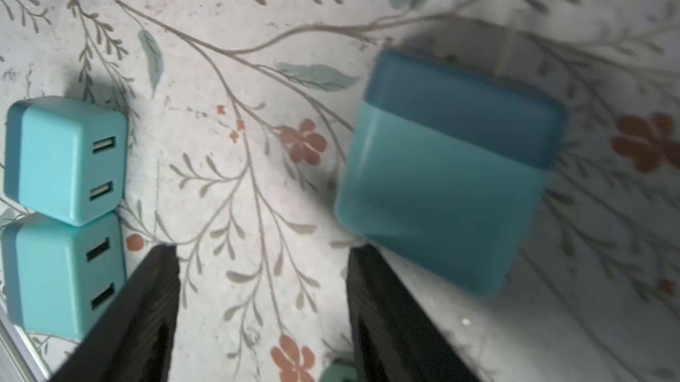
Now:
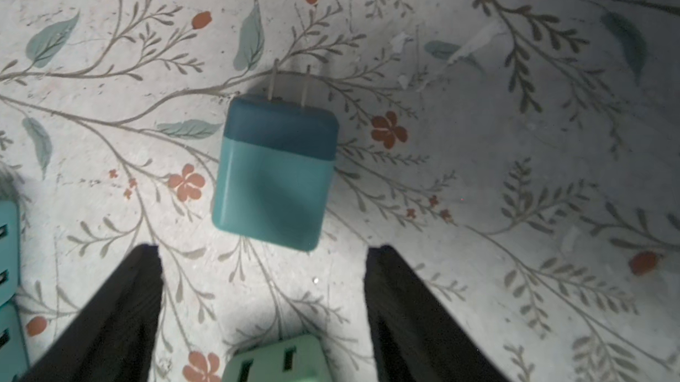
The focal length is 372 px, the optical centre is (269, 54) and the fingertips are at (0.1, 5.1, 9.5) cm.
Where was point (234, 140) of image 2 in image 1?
[379, 107]
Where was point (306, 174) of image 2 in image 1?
[493, 180]
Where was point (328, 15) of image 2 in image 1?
out of view
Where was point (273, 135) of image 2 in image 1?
[440, 111]
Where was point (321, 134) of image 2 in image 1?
[530, 127]
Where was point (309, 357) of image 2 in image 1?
out of view
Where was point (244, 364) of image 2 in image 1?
out of view
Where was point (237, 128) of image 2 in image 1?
[386, 91]
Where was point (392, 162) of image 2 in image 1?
[645, 196]
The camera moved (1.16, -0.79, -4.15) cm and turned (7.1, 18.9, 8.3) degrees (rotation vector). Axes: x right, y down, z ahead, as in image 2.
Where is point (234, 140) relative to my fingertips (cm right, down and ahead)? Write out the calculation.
Match in image 1: (379, 107)
Lens distortion: small
Without the rotation = (379, 107) rotated by (-7.1, -18.9, -8.3) degrees = (264, 144)
Shift in x = 264 - 234 = 30 px
Pixels from centre = 264 - 269 = -5 px
Depth = (focal length × move right - pixels from centre × move ahead) / shift = (372 × 1.16 - (-5) × (-4.15)) / 30 = (431.52 - 20.75) / 30 = 410.77 / 30 = 13.7 cm
Right of the camera ≈ -1.3 cm
Down from the camera ≈ 3.0 cm
Offset = (right, down, depth) - fingertips = (-1.3, 3.0, 13.7) - (0.1, 5.1, 9.5) = (-1.4, -2.1, 4.2) cm
Would closing now pinch that exact spot? no
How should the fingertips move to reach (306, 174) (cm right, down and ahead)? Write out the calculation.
Match in image 1: (493, 180)
Lens distortion: small
Without the rotation = (493, 180) rotated by (-7.1, -18.9, -8.3) degrees = (372, 190)
Shift in x = 372 - 306 = 66 px
Pixels from centre = 372 - 269 = 103 px
Depth = (focal length × move right - pixels from centre × move ahead) / shift = (372 × 1.16 - 103 × (-4.15)) / 66 = (431.52 - (-427.45)) / 66 = 858.97 / 66 = 13.0 cm
Right of the camera ≈ 1.3 cm
Down from the camera ≈ 3.9 cm
Offset = (right, down, depth) - fingertips = (1.3, 3.9, 13.0) - (0.1, 5.1, 9.5) = (1.2, -1.2, 3.5) cm
Would closing now pinch that exact spot? no
